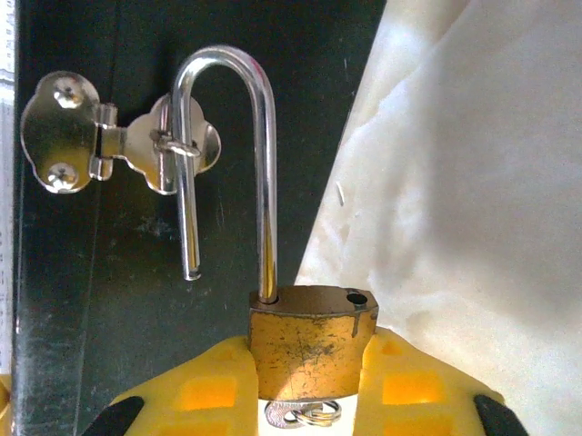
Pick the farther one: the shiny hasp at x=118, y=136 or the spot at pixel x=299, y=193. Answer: The spot at pixel x=299, y=193
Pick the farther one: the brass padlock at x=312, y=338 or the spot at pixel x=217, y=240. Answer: The spot at pixel x=217, y=240
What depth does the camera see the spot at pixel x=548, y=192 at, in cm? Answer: Approximately 7.3 cm
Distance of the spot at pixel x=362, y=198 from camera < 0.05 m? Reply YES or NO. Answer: NO
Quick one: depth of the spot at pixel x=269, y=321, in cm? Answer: Approximately 8.4 cm
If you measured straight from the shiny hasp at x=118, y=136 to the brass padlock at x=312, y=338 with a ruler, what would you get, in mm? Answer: Approximately 67 mm
